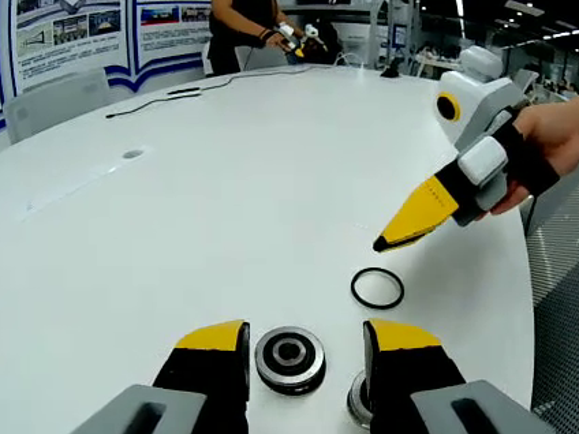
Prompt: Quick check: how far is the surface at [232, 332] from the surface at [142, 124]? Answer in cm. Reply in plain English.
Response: The distance separating the surface at [232, 332] and the surface at [142, 124] is roughly 65.8cm.

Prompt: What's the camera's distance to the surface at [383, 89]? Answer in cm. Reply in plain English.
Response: The distance from the camera to the surface at [383, 89] is 96.2cm.

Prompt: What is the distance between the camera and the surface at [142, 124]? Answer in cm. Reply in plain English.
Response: The surface at [142, 124] appears at a camera distance of 60.5cm.

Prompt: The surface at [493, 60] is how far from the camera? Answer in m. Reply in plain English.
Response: The distance between the lens and the surface at [493, 60] is 0.171m.

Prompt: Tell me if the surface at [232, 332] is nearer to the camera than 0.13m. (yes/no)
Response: Yes

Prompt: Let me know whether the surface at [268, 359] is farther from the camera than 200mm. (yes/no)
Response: No

